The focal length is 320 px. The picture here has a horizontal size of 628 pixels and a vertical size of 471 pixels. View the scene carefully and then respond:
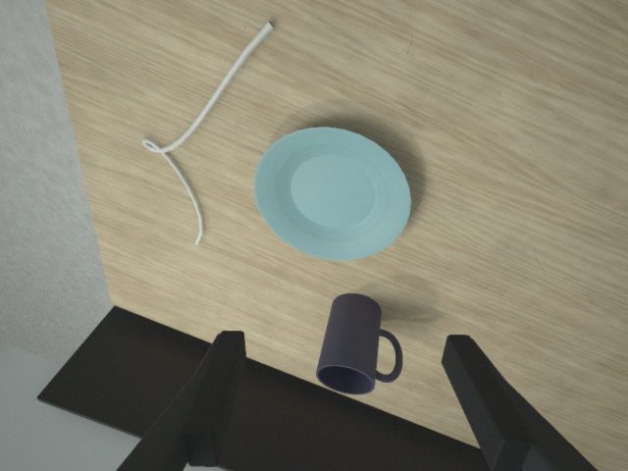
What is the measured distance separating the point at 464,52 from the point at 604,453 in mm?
769

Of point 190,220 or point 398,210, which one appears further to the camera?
point 190,220

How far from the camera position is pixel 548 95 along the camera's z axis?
0.250 m

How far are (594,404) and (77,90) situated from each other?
0.823 meters

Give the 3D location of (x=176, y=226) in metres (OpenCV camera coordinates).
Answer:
(-0.194, -0.013, 0.453)

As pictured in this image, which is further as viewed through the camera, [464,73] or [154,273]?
[154,273]

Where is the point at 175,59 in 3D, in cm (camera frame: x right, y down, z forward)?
(-12.9, -16.4, 29.9)

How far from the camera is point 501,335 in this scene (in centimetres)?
44.4

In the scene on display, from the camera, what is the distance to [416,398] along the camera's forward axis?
0.621m

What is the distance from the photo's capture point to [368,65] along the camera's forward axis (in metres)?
0.265

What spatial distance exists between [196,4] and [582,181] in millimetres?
365

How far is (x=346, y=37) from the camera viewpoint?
10.08 inches

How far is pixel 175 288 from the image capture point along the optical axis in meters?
0.563

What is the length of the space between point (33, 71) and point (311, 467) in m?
1.768

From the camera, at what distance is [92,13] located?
0.289 m

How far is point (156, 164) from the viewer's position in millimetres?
387

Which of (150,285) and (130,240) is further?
(150,285)

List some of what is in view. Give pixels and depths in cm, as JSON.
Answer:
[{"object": "plate", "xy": [332, 193], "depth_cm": 35.2}, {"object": "mug", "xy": [354, 346], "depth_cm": 39.6}]
